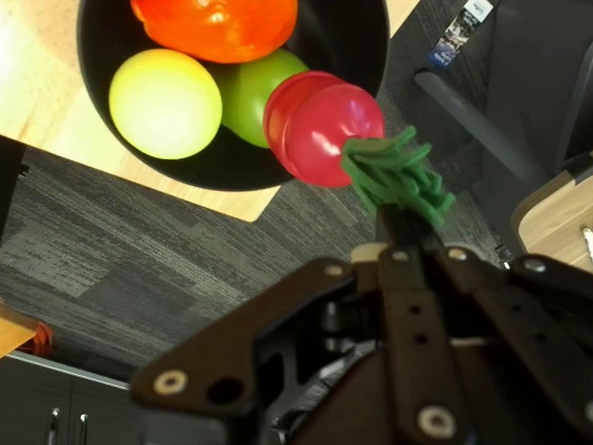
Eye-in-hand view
Question: Check whether the distance from the camera to the spot at pixel (80, 305) is below 0.7 m. (Y/N)
Answer: N

Question: Does the spot at pixel (531, 73) appear deeper in the image than the spot at pixel (197, 257)? (Y/N)
Answer: N

Question: Please determine how far apart the spot at pixel (197, 257) and the spot at pixel (164, 227) are.
Answer: 0.15 m

Question: For this image, determine the depth of the spot at pixel (458, 139).
Answer: 1.35 m

Question: Does the spot at pixel (164, 227) appear closer to the camera than the spot at pixel (570, 182) in this picture? (Y/N)
Answer: N

Question: Range to the spot at pixel (469, 198)?
Answer: 1.50 m

Question: what's the real distance the spot at pixel (469, 198) to the spot at pixel (570, 182)
Answer: 0.86 m

